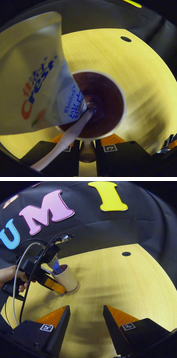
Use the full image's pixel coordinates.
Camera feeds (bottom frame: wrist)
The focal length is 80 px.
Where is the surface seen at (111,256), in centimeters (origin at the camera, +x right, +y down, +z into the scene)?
(13.6, -8.5, 44.6)

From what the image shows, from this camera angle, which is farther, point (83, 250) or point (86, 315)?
point (83, 250)

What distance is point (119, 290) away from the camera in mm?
260

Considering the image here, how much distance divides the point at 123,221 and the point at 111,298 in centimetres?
49.4

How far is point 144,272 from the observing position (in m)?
0.283

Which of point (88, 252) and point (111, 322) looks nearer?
point (111, 322)

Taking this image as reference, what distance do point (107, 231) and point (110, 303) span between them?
46.4 centimetres

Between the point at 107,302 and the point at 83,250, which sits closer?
the point at 107,302

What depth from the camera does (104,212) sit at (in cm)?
35.6

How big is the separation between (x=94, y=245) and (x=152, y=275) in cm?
42.7

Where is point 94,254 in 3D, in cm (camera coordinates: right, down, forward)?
(3.7, -11.6, 53.0)

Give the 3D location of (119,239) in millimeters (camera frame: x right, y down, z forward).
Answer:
(212, -235, 494)

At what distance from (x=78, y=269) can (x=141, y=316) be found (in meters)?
0.375

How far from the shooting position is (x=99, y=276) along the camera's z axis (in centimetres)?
34.9

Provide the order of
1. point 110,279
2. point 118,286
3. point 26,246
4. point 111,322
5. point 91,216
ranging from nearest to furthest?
point 111,322
point 118,286
point 110,279
point 91,216
point 26,246

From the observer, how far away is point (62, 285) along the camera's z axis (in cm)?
28.8

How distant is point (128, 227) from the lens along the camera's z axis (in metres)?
0.413

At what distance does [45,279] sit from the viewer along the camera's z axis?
8.98 inches

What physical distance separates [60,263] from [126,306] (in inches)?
19.93

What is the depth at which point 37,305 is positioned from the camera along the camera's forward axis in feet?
0.978

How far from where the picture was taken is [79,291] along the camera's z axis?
30.8 centimetres

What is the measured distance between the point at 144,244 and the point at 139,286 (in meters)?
0.449

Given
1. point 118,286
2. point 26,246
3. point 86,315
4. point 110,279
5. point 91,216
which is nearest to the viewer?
point 86,315
